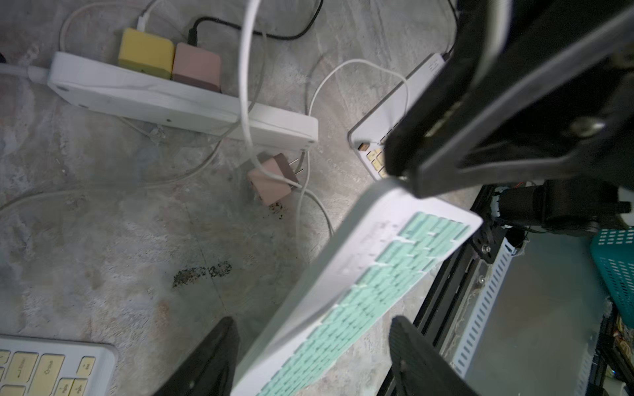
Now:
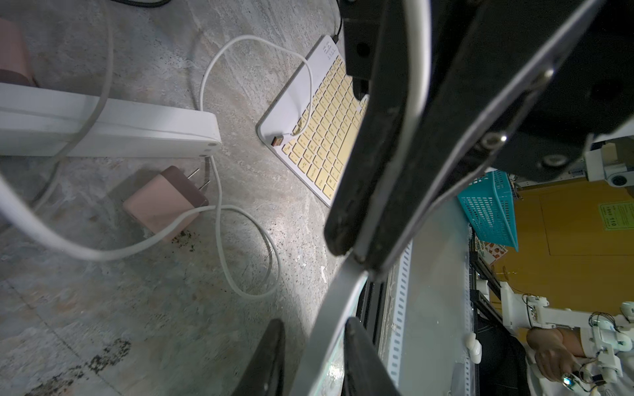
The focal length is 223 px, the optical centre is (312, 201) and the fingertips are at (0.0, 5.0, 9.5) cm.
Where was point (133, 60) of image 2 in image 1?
[272, 77]
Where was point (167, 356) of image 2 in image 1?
[250, 287]
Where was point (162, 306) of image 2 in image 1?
[254, 250]
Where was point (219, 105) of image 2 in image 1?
[322, 113]
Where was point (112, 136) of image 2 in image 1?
[252, 127]
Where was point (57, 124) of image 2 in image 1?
[227, 116]
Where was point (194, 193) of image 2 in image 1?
[291, 175]
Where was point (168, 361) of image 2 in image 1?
[249, 291]
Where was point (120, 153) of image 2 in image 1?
[252, 139]
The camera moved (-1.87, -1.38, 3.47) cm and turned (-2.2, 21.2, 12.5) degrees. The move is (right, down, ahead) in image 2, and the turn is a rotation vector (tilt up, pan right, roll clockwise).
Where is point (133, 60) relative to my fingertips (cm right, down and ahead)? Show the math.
In image 1: (272, 77)
Lens distortion: small
With the camera's turn undone = (272, 77) rotated by (2.2, -21.2, -12.5) degrees = (139, 66)
Disparity in x = 139 - 133 = 6 px, too small to triangulate
Depth by eye ≈ 19.4 cm
Right of the camera ≈ -15.6 cm
Down from the camera ≈ -11.6 cm
From the fingertips = (right, down, depth) - fingertips = (-15.6, -11.6, 19.4) - (0.0, 5.0, 9.5) = (-15.6, -16.6, 9.9) cm
Between the fingers? no
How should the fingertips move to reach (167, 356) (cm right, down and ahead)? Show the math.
In image 1: (250, 287)
Lens distortion: small
With the camera's turn undone = (250, 287) rotated by (2.2, -21.2, -12.5) degrees = (173, 315)
Disparity in y = 315 - 356 = -41 px
Pixels from centre = 315 - 201 = 114 px
Depth = (focal length * move down - pixels from centre * move ahead) / disparity = (223 * (-1.38) - 114 * 3.47) / (-41) = (-307.74 - 395.58) / (-41) = -703.32 / (-41) = 17.2 cm
Right of the camera ≈ -11.2 cm
Down from the camera ≈ 11.2 cm
From the fingertips = (right, down, depth) - fingertips = (-11.2, 11.2, 17.2) - (0.0, 5.0, 9.5) = (-11.2, 6.2, 7.7) cm
Between the fingers? no
